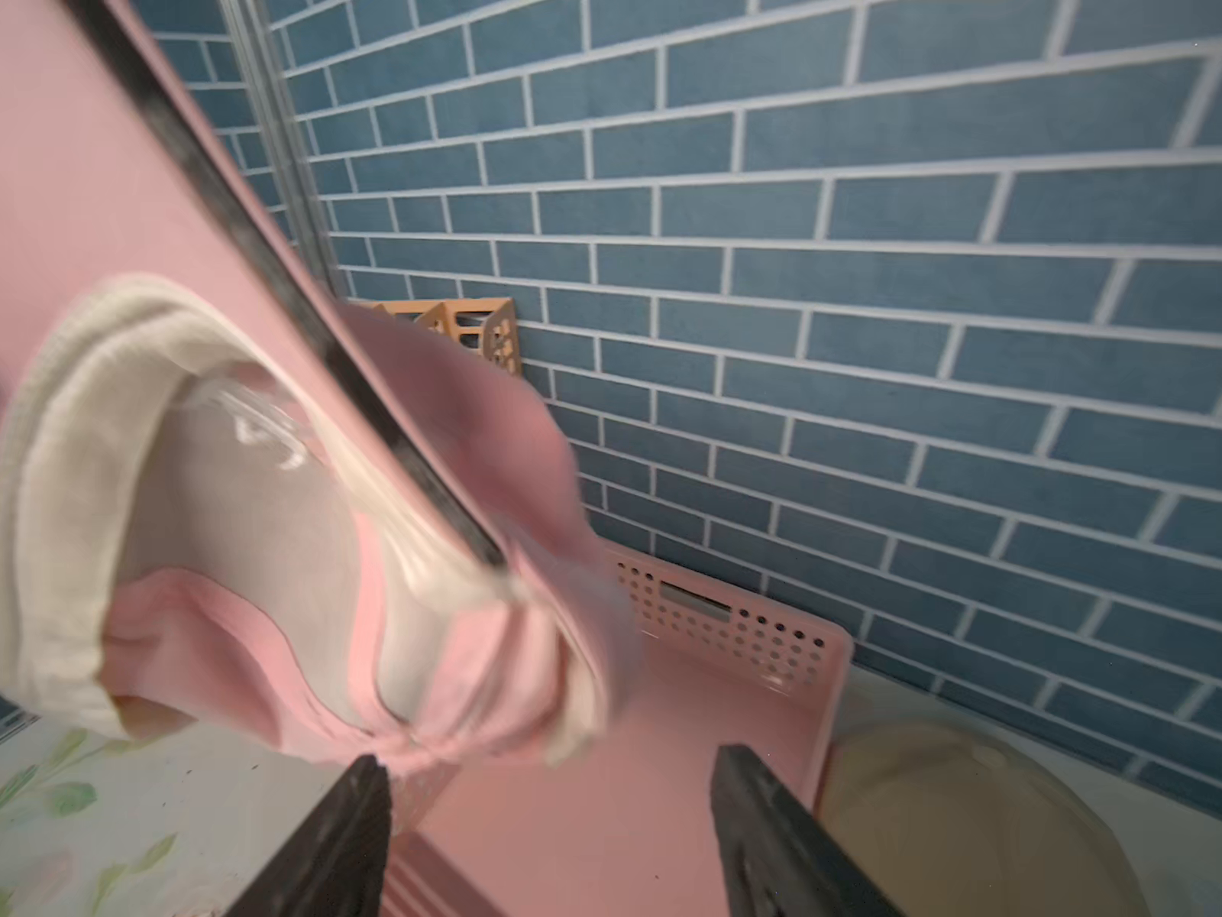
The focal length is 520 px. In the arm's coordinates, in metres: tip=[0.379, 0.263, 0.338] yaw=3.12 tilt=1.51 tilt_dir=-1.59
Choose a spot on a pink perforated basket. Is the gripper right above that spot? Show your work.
Pink perforated basket: at (589, 835)
Spot straight below the gripper: below the image
Gap right in the image ≈ 0.005 m
Gap up in the image ≈ 0.150 m
Image right, in the arm's axes = (cos(yaw), sin(yaw)) = (cos(3.12), sin(3.12)) = (-1.000, 0.022)
Image up, in the arm's axes = (-sin(yaw), cos(yaw)) = (-0.022, -1.000)
Move = gap right × image right + gap up × image up = 0.005 × (-1.000, 0.022) + 0.150 × (-0.022, -1.000) = (-0.008, -0.150) m
Goal = tip + move = (0.379, 0.263) + (-0.008, -0.150) = (0.371, 0.113) m
Length of the move = √((-0.008)² + (-0.150)²) = 0.150 m
Lined up (within 0.02 m)? 0.150 ≥ 0.02, so no
